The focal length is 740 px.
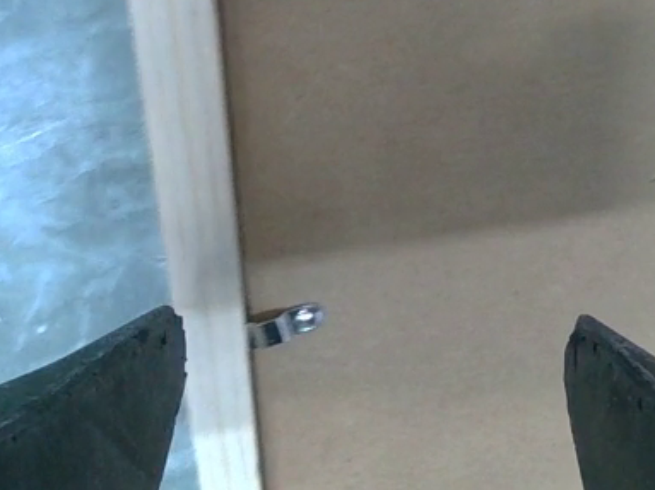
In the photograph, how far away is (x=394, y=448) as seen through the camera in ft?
0.711

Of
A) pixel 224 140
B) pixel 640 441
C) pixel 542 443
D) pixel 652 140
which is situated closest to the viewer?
pixel 640 441

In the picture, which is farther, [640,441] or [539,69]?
[539,69]

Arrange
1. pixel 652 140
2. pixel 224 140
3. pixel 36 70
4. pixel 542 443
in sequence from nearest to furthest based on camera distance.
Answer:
pixel 224 140 < pixel 36 70 < pixel 652 140 < pixel 542 443

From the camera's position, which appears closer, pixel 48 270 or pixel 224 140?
pixel 224 140

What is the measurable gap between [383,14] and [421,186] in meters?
0.043

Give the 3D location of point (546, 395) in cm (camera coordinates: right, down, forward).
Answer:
(6.5, 4.5, 21.3)

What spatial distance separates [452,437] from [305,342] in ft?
0.190

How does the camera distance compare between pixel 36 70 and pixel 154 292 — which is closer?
pixel 36 70

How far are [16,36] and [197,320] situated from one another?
2.73 inches

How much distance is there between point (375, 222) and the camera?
18.3 centimetres

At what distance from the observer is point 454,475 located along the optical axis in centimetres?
22.5

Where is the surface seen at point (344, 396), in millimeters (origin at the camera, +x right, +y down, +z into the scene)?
(5, 42, 207)

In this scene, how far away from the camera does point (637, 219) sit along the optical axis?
0.188 metres

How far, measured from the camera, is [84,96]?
161 millimetres

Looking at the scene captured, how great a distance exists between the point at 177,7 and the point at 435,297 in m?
0.100

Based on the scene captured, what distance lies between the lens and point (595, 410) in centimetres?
12.1

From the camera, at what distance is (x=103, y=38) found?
0.155 metres

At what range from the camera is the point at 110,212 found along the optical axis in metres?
0.175

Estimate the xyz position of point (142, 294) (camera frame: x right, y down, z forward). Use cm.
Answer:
(-4.4, 1.2, 18.6)

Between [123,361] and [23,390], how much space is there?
0.73 inches

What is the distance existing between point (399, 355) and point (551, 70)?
0.085 meters

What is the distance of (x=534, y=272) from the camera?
0.633 ft
